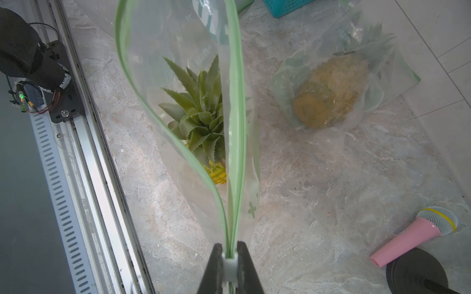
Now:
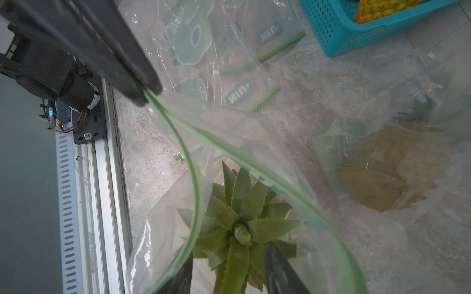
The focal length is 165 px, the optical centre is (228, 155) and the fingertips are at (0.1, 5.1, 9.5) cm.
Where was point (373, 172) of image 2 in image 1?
[313, 93]
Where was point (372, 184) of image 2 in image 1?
[314, 104]
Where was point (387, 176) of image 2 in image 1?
[322, 93]
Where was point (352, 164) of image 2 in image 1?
[300, 94]
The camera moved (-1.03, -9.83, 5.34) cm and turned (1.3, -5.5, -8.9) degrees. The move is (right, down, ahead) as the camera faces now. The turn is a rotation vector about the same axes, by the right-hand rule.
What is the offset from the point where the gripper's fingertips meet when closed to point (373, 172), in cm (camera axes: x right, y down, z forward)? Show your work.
Match in image 1: (313, 93)
Lens distortion: small, but non-square pixels can throw off triangulation
Depth by eye ≈ 24.8 cm
Right of the camera ≈ 21.9 cm
Down from the camera ≈ 2.3 cm
Offset = (right, down, depth) - fingertips = (21.9, 2.3, 24.8) - (0.1, 5.1, 9.5) = (21.8, -2.8, 15.3) cm
Between the fingers? no
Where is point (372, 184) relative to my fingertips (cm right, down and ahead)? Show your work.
Match in image 1: (314, 104)
Lens distortion: small, but non-square pixels can throw off triangulation
Depth by eye ≈ 25.2 cm
Right of the camera ≈ 22.0 cm
Down from the camera ≈ 4.1 cm
Offset = (right, down, depth) - fingertips = (22.0, 4.1, 25.2) - (0.1, 5.1, 9.5) = (21.9, -1.0, 15.7) cm
Between the fingers? no
